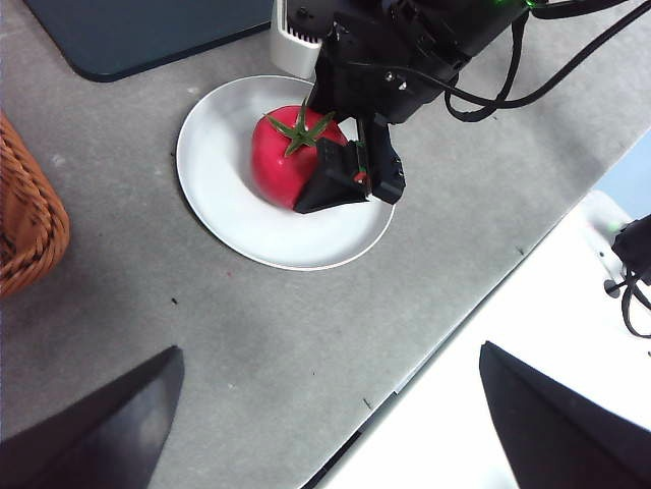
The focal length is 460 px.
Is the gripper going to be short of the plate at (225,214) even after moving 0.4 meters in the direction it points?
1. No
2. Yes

1.

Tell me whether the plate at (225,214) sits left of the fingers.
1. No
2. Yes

2.

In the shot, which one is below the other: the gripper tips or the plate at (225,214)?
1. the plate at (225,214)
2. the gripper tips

2.

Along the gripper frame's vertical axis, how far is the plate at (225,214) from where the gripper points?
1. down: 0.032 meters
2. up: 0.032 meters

1.

